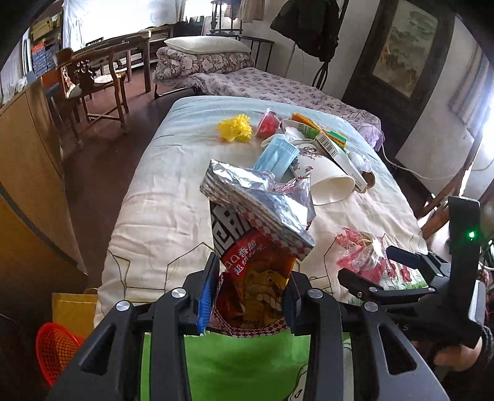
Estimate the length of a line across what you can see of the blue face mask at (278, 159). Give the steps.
Real size: about 3.6 cm
Opposite edges: (264, 149), (288, 166)
Size in pixels = sqrt((288 - 264)^2 + (166 - 149)^2) = 29 px
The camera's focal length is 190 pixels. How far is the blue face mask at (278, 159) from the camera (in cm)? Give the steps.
Depth = focal length * real size / size in pixels = 190 * 3.6 / 29 = 23.6 cm
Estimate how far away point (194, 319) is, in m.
0.07
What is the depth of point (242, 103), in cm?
37.6
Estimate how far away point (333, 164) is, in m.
0.22
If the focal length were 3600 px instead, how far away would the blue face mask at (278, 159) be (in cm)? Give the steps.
Depth = focal length * real size / size in pixels = 3600 * 3.6 / 29 = 446.9 cm
